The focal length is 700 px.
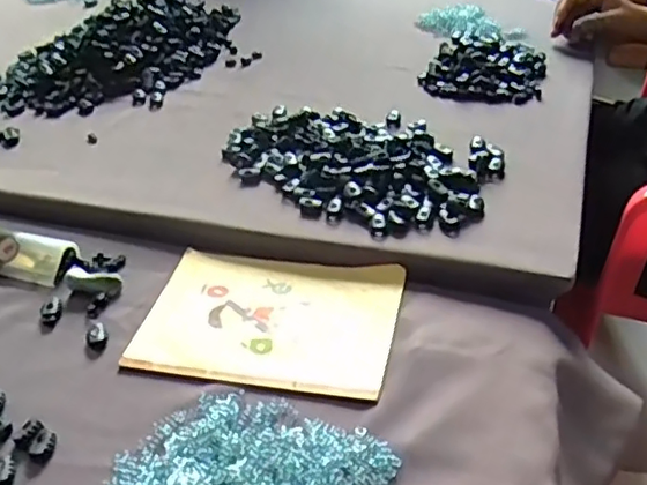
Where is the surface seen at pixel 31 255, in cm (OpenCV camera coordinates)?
(-27.8, 1.3, 67.9)

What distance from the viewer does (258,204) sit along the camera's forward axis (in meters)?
0.701

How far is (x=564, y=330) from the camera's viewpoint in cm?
58.2

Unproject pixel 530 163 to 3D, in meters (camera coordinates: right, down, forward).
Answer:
(0.215, -0.082, 0.717)

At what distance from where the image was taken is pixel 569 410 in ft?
1.772

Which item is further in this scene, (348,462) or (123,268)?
(123,268)

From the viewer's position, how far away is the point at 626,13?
94.2 centimetres

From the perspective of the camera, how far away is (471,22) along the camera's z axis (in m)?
1.029

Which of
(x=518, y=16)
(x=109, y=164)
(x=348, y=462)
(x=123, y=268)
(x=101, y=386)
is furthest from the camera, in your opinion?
(x=518, y=16)

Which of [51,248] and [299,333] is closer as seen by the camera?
[299,333]

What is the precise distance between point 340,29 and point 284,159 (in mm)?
427

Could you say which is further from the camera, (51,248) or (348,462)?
(51,248)

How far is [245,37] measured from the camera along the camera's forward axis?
1053 mm

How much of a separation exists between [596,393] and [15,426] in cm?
44.8

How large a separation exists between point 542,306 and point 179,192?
0.381 metres

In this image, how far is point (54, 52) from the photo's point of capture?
97.8 centimetres

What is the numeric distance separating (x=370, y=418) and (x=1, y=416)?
27.4cm

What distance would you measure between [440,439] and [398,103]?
0.487 meters

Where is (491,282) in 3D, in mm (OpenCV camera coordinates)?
(145, 34, 599)

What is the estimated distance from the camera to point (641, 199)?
0.777 m

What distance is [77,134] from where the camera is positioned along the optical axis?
85.3 cm

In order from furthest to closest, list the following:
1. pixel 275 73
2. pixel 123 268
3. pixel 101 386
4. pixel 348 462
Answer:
pixel 275 73
pixel 123 268
pixel 101 386
pixel 348 462

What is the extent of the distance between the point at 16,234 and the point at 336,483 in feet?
1.353
